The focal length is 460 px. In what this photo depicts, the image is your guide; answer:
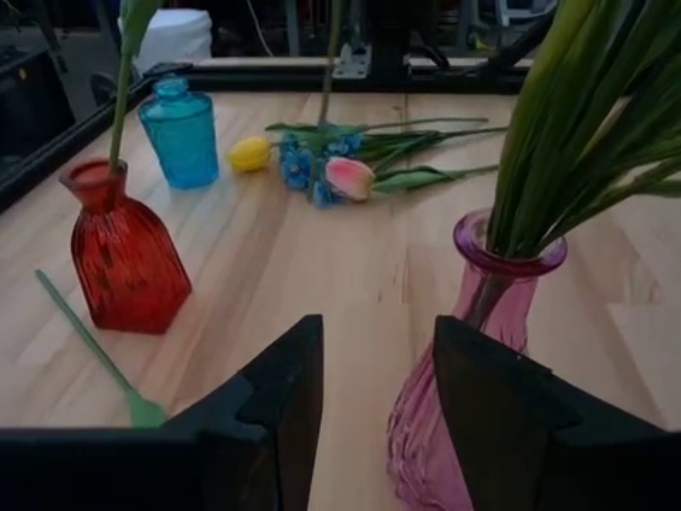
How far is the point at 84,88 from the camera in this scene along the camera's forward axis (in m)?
2.95

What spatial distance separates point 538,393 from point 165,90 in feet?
1.46

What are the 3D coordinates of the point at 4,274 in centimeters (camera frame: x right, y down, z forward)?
(-27.2, 1.6, 37.1)

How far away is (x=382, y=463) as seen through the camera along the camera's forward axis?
239 millimetres

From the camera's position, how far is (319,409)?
95 millimetres

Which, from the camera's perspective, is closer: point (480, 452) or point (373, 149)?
point (480, 452)

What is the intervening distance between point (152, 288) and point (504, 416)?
0.28 metres

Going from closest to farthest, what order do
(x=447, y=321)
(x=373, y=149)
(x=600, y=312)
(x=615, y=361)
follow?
1. (x=447, y=321)
2. (x=615, y=361)
3. (x=600, y=312)
4. (x=373, y=149)

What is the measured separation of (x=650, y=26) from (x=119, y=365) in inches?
12.25

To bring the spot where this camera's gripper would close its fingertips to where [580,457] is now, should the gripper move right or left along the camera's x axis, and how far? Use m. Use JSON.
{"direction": "right", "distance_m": 0.017}

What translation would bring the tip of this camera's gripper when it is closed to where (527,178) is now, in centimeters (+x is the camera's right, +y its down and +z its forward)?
(3.9, -4.1, 1.3)

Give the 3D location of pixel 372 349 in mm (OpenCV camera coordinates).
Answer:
(21, 61, 298)

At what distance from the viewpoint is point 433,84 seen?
662 mm

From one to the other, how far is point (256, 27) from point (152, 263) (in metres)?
2.91

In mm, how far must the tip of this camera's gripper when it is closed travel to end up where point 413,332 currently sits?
205

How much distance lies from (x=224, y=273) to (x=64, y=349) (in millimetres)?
120

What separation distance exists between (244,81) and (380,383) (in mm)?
559

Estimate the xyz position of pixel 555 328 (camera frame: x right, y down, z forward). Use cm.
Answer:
(14.5, 4.9, 30.7)

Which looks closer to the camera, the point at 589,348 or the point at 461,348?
the point at 461,348

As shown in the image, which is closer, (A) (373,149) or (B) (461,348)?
(B) (461,348)

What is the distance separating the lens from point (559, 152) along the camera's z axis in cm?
11.1

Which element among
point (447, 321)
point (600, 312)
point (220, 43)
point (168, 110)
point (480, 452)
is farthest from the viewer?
point (220, 43)

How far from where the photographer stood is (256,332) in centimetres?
31.3

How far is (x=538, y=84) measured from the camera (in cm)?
10.3

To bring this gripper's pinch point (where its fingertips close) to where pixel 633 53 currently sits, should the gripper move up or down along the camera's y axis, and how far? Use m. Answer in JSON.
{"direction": "up", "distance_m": 0.062}

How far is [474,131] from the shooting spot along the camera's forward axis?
0.55 meters

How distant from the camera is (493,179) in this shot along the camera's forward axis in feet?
1.53
